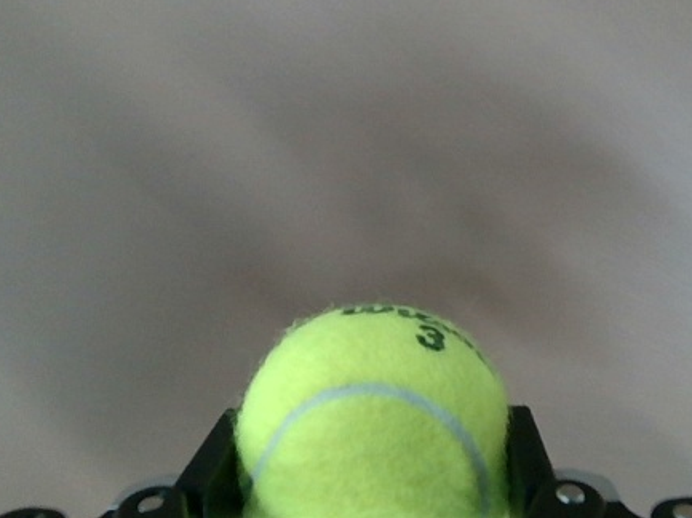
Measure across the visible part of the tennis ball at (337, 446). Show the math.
True size ≈ 5.5 cm
Edge pixels: (237, 446), (504, 446)
Apparent size = 504 - 237 = 267 px
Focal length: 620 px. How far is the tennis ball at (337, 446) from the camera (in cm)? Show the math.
Distance from the camera = focal length · true size / apparent size = 620 · 5.5 / 267 = 12.8 cm
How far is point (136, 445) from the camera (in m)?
0.26
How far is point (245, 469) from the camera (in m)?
0.13
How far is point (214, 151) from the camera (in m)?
0.25
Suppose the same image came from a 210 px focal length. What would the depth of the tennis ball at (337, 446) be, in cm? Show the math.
Distance from the camera = focal length · true size / apparent size = 210 · 5.5 / 267 = 4.3 cm
